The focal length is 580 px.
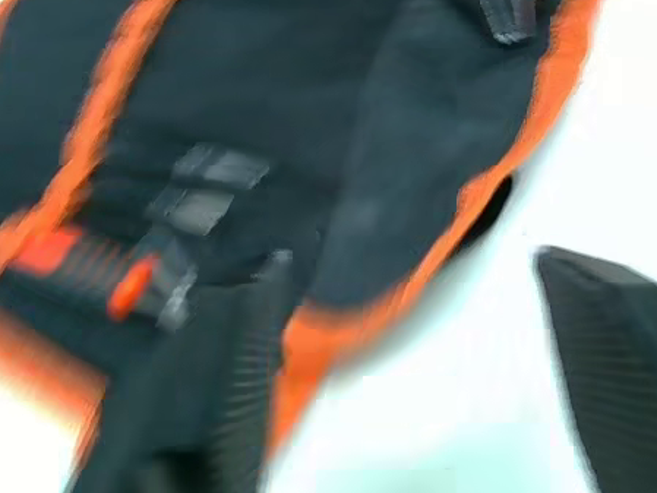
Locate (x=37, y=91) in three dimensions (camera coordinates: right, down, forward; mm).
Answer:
(-100, -53, 200)

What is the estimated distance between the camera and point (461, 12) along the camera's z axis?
0.147m

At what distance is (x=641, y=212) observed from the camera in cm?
12.6

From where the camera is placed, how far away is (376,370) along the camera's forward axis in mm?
136

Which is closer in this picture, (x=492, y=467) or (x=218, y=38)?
(x=492, y=467)

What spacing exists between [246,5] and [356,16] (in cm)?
4.0

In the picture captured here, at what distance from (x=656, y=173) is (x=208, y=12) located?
143 mm

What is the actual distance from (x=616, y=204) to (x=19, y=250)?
0.162 meters

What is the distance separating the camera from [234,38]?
17.9cm

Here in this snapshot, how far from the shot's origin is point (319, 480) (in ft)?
0.432

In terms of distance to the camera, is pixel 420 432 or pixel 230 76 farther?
pixel 230 76

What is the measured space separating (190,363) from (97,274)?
0.105 m

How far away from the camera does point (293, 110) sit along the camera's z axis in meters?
0.159

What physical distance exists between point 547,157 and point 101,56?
0.490 feet

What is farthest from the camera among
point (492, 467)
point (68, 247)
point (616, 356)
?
point (68, 247)

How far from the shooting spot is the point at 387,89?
0.138m

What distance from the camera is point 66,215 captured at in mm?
176

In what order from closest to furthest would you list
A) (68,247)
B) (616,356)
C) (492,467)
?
(616,356), (492,467), (68,247)

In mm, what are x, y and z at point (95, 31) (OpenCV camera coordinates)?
(-81, -75, 201)

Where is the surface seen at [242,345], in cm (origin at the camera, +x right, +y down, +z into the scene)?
(-1.0, 1.2, 6.9)

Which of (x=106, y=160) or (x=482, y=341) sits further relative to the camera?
(x=106, y=160)

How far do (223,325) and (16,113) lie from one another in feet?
0.555

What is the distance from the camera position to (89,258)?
0.163 meters
